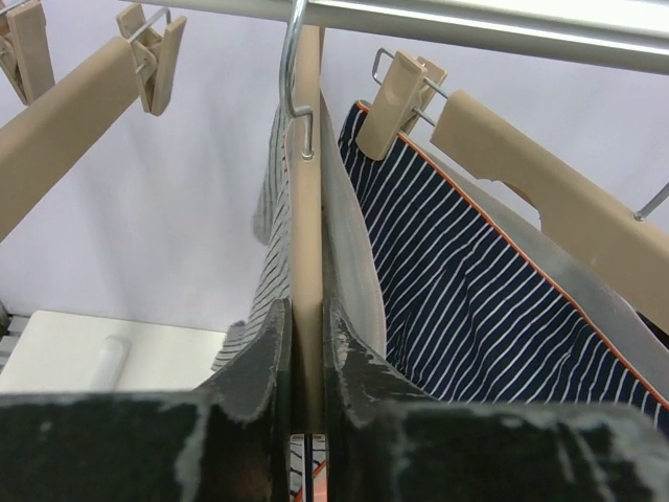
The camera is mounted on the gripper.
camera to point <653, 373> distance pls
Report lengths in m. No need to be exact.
0.20

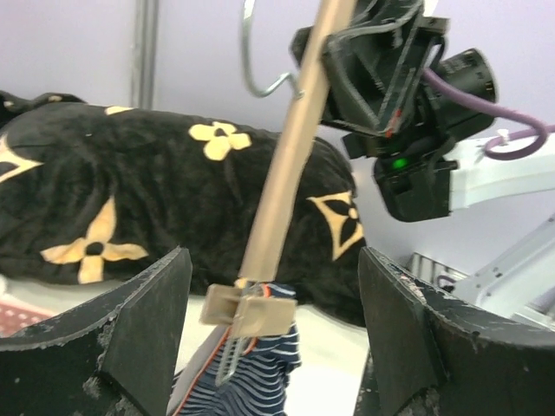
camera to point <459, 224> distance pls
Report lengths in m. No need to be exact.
0.78

